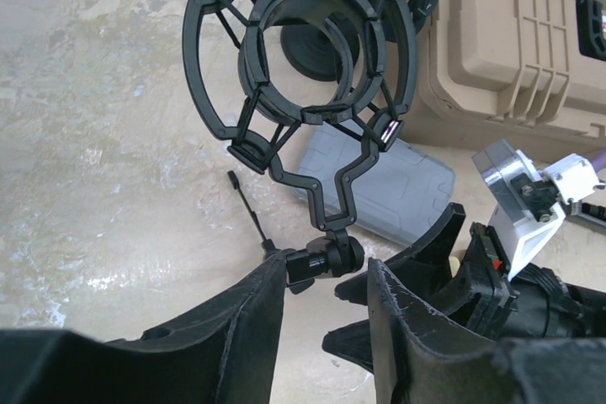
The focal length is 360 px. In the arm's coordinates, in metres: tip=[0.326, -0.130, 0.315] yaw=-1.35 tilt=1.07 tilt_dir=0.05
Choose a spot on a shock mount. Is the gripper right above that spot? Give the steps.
Shock mount: at (303, 68)
Spot straight below the gripper: (263, 274)
Gap right in the picture ≈ 0.037 m
Gap up in the picture ≈ 0.266 m
Picture right, in the arm's axes = (cos(yaw), sin(yaw)) = (cos(-1.35), sin(-1.35)) = (0.219, -0.976)
Picture up, in the arm's axes = (-sin(yaw), cos(yaw)) = (0.976, 0.219)
Move = gap right * picture right + gap up * picture up = 0.037 * (0.219, -0.976) + 0.266 * (0.976, 0.219) = (0.268, 0.022) m
Target = tip + move = (0.326, -0.130) + (0.268, 0.022) = (0.594, -0.108) m
Distance to move = sqrt(0.268^2 + 0.022^2) = 0.269 m
Lined up (within 0.02 m)? 0.269 >= 0.02, so no
